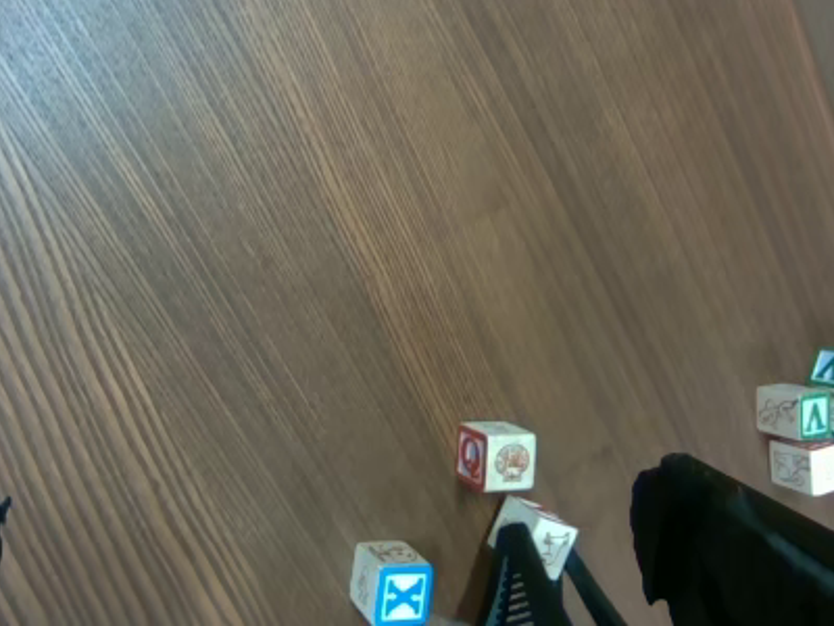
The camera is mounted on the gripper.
1. Would the horse cube at (503, 441) make it through a 9.9 centimeters-wide passage? True or false?
True.
2. What depth does the camera see the blue-faced cube at (393, 576) at in centimetres? Number only.
32.8
3. Camera distance of the pale cube at (555, 533) in centimetres? Number only.
35.7
